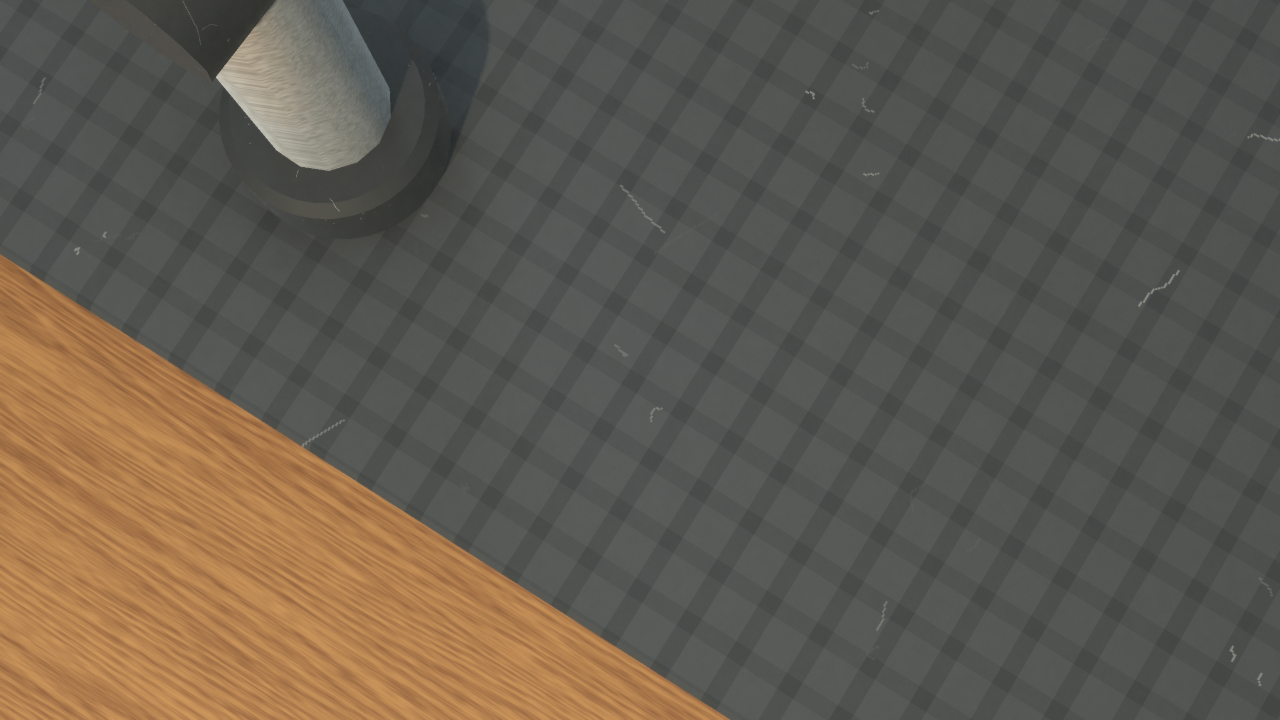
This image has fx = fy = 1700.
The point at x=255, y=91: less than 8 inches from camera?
No
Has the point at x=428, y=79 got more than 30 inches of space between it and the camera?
No
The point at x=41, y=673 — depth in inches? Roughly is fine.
45
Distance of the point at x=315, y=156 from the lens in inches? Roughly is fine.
20
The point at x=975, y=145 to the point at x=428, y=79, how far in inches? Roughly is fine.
7
